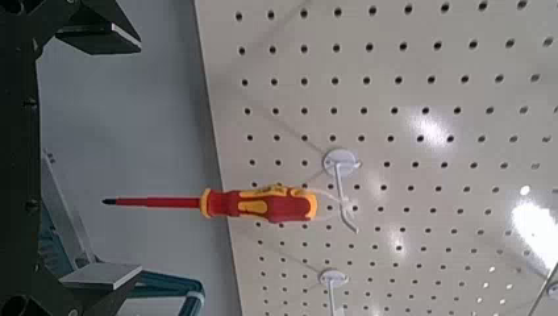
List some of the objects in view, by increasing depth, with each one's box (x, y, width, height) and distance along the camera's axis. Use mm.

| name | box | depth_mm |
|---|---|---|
| white pegboard | [197, 0, 361, 316] | 268 |
| white pegboard hook | [324, 149, 38, 84] | 296 |
| white pegboard hook | [318, 269, 31, 47] | 381 |

